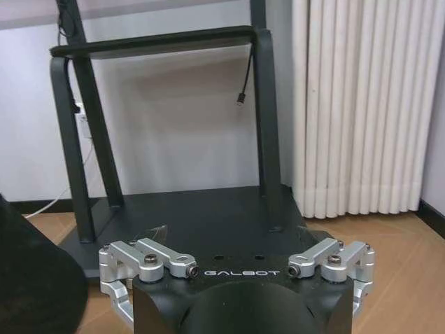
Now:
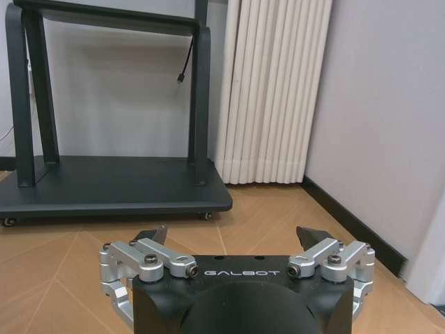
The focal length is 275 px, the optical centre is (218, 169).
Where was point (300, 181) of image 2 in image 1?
[415, 208]
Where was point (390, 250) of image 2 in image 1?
out of view
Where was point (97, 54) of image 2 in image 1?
[150, 84]
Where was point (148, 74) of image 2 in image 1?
[206, 97]
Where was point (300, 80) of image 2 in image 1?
[406, 75]
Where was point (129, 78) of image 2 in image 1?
[186, 104]
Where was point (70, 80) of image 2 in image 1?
[127, 116]
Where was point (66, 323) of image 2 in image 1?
out of view
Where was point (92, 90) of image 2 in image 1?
[149, 123]
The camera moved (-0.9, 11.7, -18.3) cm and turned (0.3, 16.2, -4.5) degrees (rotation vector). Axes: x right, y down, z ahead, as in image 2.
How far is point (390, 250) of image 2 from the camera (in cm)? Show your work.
Match in image 1: out of view, so can't triangulate
Estimated depth ~ 73.8 cm
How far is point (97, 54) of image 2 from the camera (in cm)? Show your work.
Match in image 1: (150, 84)
Lens distortion: small
Corrected for the turn = (150, 84) rotated by (-0.3, -16.2, 4.5) degrees = (67, 67)
Disparity in x = 67 - 97 = -30 px
Pixels from centre = 67 - 218 = -151 px
Depth = (focal length * move right - pixels from centre * move ahead) / disparity = (275 * (-0.9) - (-151) * (-18.3)) / (-30) = (-247.5 - 2763.3) / (-30) = -3010.8 / (-30) = 100.4 cm
